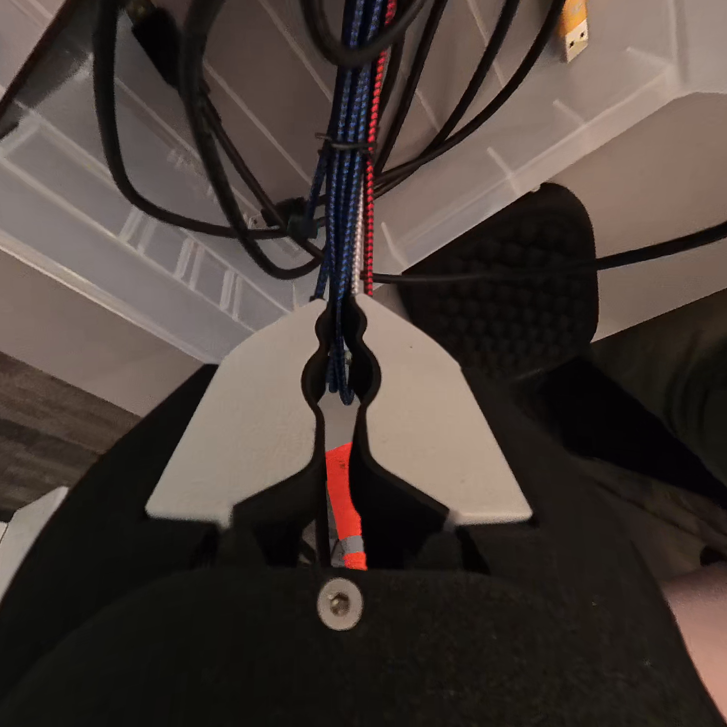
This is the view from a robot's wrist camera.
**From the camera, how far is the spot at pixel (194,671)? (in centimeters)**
approx. 4.6 centimeters

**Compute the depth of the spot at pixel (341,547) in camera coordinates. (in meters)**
approx. 1.756 meters

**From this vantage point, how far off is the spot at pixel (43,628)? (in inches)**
approx. 2.0 inches

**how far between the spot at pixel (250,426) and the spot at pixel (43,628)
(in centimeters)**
approx. 3.9 centimeters

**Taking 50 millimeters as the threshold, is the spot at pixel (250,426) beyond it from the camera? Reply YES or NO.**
YES

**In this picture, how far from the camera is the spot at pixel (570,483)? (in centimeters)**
approx. 7.4 centimeters

